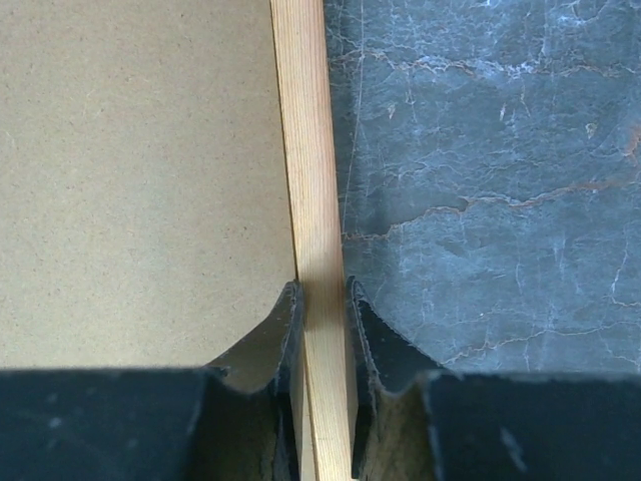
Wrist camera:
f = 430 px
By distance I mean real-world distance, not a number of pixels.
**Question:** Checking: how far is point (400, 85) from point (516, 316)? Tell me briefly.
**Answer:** Estimated: 3.9 inches.

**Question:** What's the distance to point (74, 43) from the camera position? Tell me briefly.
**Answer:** Roughly 5.7 inches from the viewpoint.

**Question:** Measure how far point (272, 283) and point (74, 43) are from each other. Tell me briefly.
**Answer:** Just about 4.1 inches.

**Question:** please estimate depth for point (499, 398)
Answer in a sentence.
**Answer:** I'd say 1.3 inches.

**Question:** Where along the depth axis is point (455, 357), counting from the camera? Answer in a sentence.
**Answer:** I'd say 6.7 inches.

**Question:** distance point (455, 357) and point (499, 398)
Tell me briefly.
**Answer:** Around 5.9 inches.

